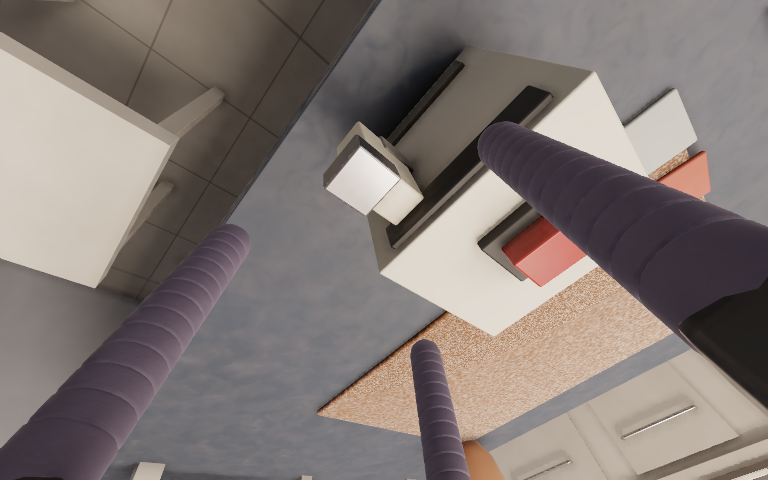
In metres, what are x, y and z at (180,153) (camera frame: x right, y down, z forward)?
(-0.709, -0.301, 1.040)

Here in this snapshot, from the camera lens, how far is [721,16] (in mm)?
335

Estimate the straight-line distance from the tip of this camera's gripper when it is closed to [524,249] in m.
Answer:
0.112

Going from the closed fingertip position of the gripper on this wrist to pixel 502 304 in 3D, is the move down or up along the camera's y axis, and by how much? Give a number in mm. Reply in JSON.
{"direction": "down", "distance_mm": 53}

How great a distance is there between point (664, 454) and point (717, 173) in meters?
1.703

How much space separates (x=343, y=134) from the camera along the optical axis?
345 mm

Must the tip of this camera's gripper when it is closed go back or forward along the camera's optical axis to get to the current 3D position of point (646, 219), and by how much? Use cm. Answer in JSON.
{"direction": "back", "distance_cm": 9.6}

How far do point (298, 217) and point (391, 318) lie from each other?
271mm

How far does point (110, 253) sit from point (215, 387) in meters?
0.406

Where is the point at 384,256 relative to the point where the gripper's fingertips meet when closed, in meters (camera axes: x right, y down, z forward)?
(0.001, 0.007, 0.091)

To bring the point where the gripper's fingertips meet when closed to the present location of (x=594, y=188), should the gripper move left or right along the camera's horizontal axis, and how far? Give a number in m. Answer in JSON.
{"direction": "right", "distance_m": 0.039}

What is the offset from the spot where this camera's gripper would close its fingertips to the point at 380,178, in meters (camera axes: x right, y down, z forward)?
(-0.002, -0.045, 0.048)

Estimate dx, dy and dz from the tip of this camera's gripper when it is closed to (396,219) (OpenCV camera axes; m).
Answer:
(0.009, -0.021, 0.083)

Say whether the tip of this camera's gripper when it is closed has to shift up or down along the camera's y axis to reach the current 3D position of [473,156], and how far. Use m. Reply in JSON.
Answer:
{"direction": "up", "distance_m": 0.062}

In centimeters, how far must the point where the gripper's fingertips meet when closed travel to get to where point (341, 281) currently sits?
35.4

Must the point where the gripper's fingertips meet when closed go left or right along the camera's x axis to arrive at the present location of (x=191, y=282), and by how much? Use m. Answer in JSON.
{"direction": "left", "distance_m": 0.059}

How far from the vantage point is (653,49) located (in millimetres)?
344

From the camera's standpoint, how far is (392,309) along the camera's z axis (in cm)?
54.5

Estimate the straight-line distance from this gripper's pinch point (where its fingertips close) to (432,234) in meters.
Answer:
0.080

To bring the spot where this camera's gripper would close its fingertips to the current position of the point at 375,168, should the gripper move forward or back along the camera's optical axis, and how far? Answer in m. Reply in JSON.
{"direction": "forward", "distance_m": 0.043}
